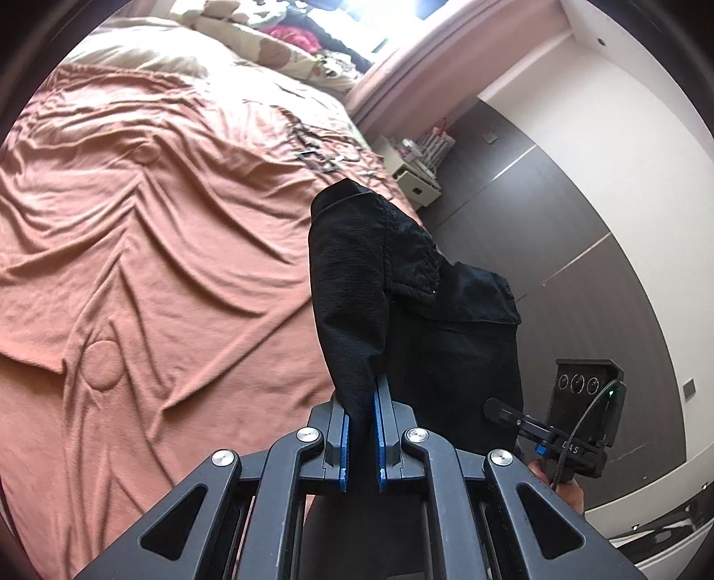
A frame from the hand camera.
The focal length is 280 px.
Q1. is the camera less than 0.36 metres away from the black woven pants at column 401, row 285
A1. yep

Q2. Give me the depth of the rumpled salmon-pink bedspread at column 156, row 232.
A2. 281 millimetres or so.

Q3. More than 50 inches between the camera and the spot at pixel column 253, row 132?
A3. nope

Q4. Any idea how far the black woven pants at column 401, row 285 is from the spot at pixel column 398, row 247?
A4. It's about 22 millimetres.

